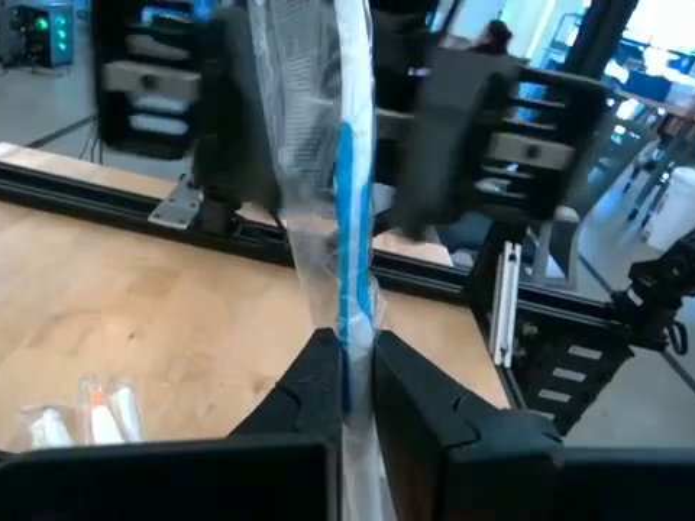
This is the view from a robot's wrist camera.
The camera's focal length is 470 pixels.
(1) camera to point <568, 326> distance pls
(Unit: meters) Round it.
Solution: ~0.65 m
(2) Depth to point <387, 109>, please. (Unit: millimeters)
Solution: ~171 mm
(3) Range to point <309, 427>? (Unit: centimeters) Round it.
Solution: ~6 cm
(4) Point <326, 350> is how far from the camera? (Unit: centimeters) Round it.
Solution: ~9 cm
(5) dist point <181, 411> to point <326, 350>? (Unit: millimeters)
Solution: ~324 mm
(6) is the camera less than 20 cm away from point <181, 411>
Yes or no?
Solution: no
